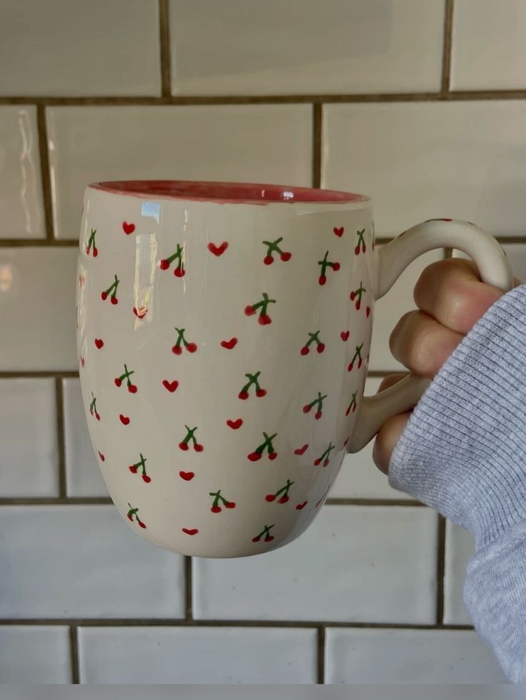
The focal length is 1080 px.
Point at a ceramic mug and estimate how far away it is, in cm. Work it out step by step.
Position in the image: (238, 349)
Endpoints: (145, 538), (313, 192)
Size in the image = sqrt((313 - 145)^2 + (538 - 192)^2) = 385 px
Physical size ≈ 12.9 cm
Depth = focal length * physical size / size in the image = 1080 * 12.9 / 385 = 36.2 cm
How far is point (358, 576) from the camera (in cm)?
54.5
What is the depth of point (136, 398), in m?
0.363
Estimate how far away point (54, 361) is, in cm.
51.7
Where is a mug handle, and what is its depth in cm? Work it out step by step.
Position in the image: (388, 277)
Endpoints: (356, 450), (461, 221)
Size in the image = sqrt((461 - 356)^2 + (450 - 221)^2) = 252 px
Physical size ≈ 9.1 cm
Depth = focal length * physical size / size in the image = 1080 * 9.1 / 252 = 39.0 cm
